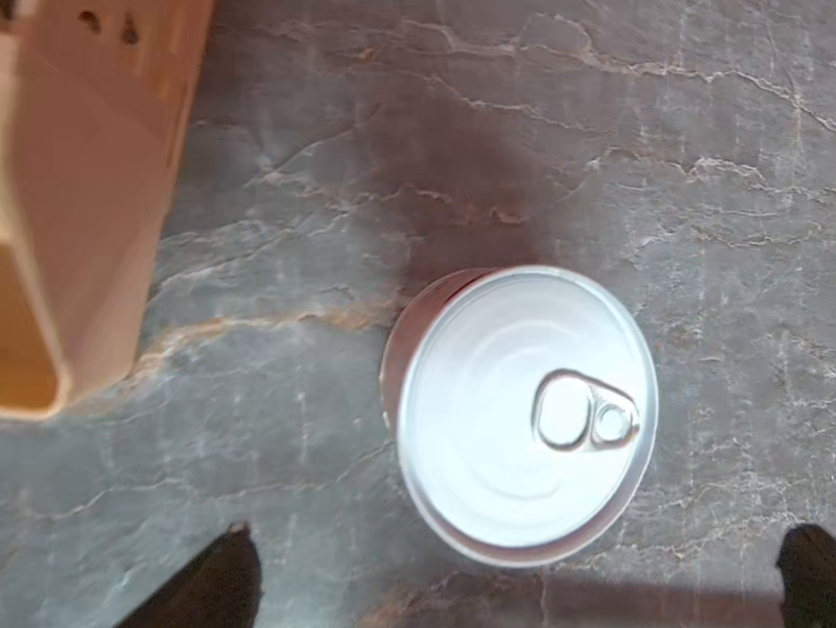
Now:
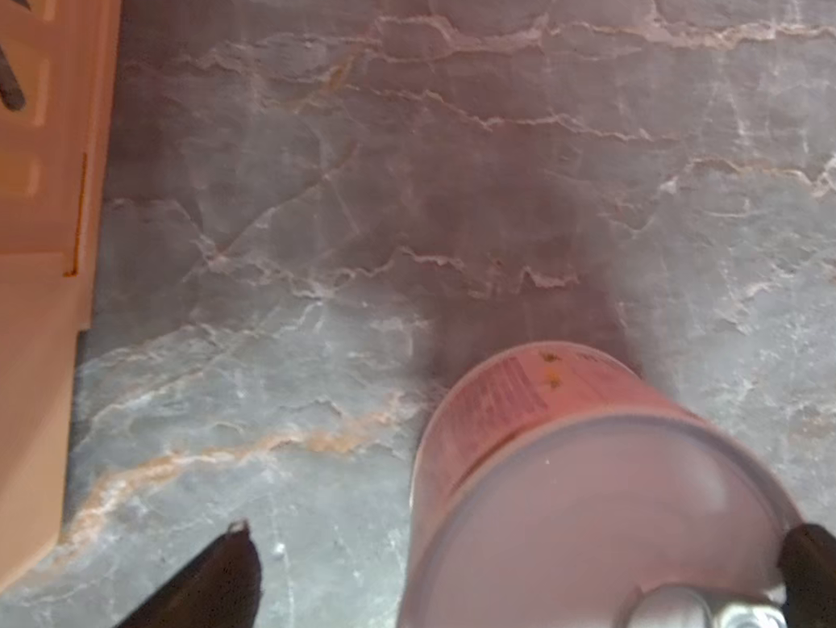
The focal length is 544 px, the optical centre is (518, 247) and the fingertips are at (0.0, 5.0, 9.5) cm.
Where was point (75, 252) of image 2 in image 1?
[172, 150]
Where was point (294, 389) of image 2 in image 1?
[321, 276]
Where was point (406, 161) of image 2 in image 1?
[415, 122]
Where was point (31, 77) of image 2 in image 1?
[173, 17]
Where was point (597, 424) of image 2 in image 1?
[533, 275]
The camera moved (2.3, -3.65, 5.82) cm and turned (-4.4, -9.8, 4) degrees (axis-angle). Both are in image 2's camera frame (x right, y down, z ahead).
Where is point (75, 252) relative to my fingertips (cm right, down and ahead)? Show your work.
In image 1: (172, 150)
Lens distortion: small
Corrected for the turn = (172, 150) rotated by (4.4, 9.8, -4) degrees = (280, 136)
Shift in x = 280 - 75 = 205 px
Pixels from centre = 280 - 518 = -238 px
Depth = (focal length · move right - pixels from centre · move ahead) / shift = (544 · 2.3 - (-238) · 5.82) / 205 = (1251.2 - (-1385.16)) / 205 = 2636.36 / 205 = 12.9 cm
Right of the camera = (x - centre x) · depth / focal length = (75 - 518) · 12.9 / 544 = -10.5 cm
Down from the camera = (y - centre y) · depth / focal length = (252 - 247) · 12.9 / 544 = 0.1 cm
Offset = (right, down, depth) - fingertips = (-10.5, 0.1, 12.9) - (0.0, 5.0, 9.5) = (-10.5, -4.9, 3.4) cm
Between the fingers? no
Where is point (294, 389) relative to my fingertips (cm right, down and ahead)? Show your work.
In image 1: (321, 276)
Lens distortion: small
Corrected for the turn = (321, 276) rotated by (4.4, 9.8, -4) degrees = (422, 244)
Shift in y = 244 - 389 = -145 px
Pixels from centre = 244 - 247 = -3 px
Depth = (focal length · move down - pixels from centre · move ahead) / shift = (544 · (-3.65) - (-3) · 5.82) / (-145) = (-1985.6 - (-17.46)) / (-145) = -1968.14 / (-145) = 13.6 cm
Right of the camera ≈ -5.6 cm
Down from the camera ≈ 3.3 cm
Offset = (right, down, depth) - fingertips = (-5.6, 3.3, 13.6) - (0.0, 5.0, 9.5) = (-5.6, -1.7, 4.1) cm
Between the fingers? no
